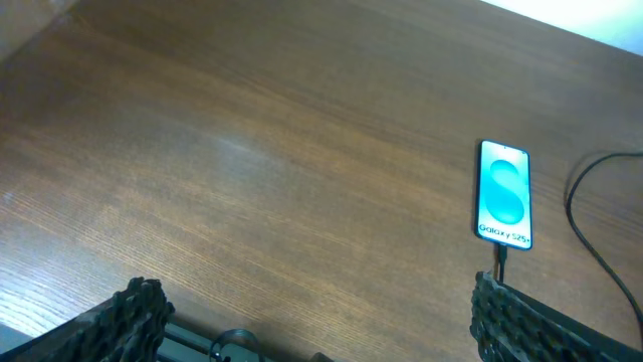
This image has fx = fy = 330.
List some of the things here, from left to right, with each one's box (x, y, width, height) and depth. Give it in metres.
- smartphone: [475, 140, 57, 110], 0.443 m
- black cable: [497, 245, 10, 38], 0.423 m

